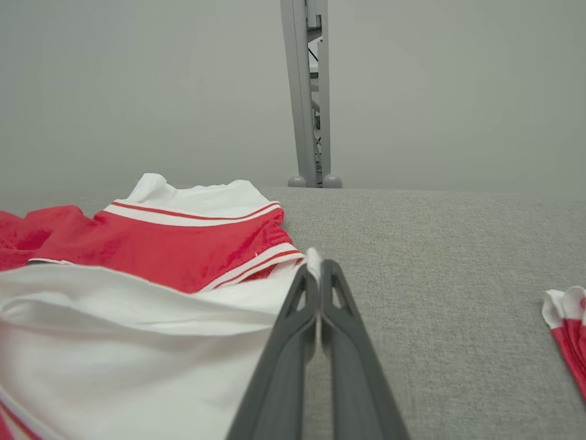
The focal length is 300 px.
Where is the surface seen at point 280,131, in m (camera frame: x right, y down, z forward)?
(-0.023, -0.164, 0.579)

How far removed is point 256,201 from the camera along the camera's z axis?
29.2 cm

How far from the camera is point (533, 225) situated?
237 millimetres

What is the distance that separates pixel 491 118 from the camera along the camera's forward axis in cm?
49.5

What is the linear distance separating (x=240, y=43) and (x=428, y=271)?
0.480 meters

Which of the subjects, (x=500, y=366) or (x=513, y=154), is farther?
(x=513, y=154)

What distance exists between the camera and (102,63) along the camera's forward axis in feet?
1.855

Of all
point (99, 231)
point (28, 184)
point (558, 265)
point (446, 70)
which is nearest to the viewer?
point (558, 265)

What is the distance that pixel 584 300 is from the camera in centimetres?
13.8

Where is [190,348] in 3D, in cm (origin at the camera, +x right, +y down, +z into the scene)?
(-5.0, 6.2, 14.5)

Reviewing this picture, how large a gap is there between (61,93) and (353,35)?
552mm

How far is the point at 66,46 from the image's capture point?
22.02 inches

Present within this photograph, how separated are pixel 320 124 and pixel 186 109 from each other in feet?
0.817

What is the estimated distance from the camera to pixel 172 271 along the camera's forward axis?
0.209 metres

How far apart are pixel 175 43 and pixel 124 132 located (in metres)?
0.211

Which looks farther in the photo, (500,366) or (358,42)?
(358,42)

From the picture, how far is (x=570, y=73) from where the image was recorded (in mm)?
435

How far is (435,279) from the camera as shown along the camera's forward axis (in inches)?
7.44

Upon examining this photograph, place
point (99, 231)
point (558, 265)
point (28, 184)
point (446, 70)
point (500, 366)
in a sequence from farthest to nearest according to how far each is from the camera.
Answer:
point (28, 184) → point (446, 70) → point (99, 231) → point (558, 265) → point (500, 366)

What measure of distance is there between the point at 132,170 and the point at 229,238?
550 mm

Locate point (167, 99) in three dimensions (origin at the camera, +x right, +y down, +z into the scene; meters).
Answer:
(-0.228, -0.218, 0.580)

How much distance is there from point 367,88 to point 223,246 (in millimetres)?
419
